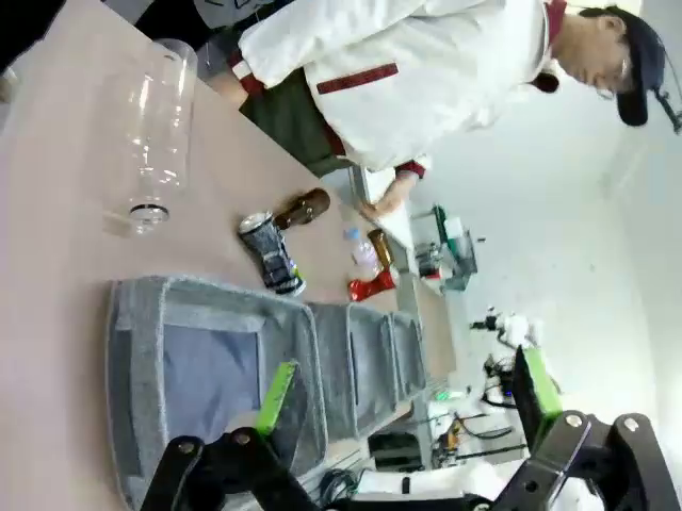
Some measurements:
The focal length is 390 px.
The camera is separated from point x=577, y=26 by 1.9 feet.
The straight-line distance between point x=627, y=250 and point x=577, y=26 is 11.2 feet.
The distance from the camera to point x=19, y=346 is 0.7 feet.
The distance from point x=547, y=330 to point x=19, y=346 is 12.3 feet.
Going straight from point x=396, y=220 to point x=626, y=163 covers 9.7 feet.
